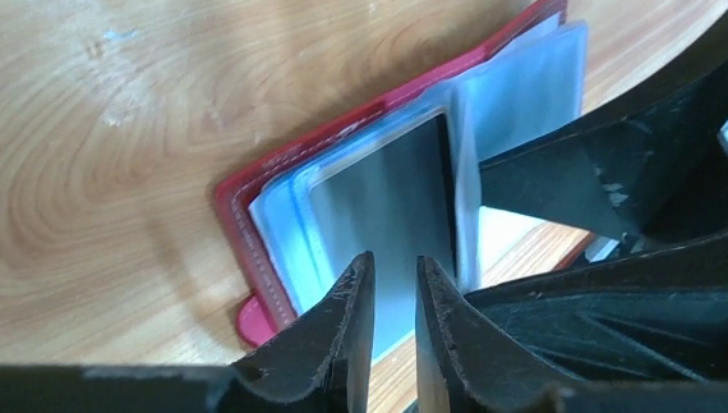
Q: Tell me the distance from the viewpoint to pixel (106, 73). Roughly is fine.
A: 121 mm from the camera.
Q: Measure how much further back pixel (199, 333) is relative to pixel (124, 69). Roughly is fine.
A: 40 mm.
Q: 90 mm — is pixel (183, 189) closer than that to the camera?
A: nope
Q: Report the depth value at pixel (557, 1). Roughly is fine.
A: I'd estimate 222 mm.
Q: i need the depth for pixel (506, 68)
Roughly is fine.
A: About 193 mm.
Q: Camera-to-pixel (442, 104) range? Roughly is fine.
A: It's about 182 mm away.
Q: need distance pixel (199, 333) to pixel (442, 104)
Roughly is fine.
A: Around 104 mm, point to point.
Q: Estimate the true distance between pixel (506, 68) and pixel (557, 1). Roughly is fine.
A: roughly 55 mm
